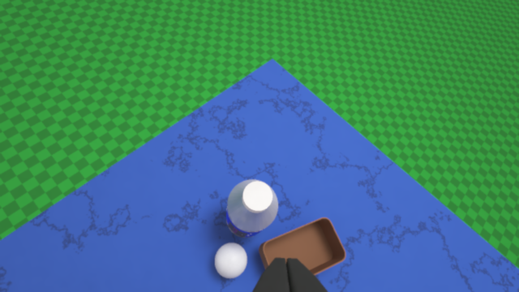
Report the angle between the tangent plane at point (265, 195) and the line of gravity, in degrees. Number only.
90
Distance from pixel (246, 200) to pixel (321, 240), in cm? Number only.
19
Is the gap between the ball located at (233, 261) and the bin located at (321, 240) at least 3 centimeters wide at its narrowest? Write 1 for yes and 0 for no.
0
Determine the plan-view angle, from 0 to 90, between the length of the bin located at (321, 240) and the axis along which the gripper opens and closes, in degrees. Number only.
24
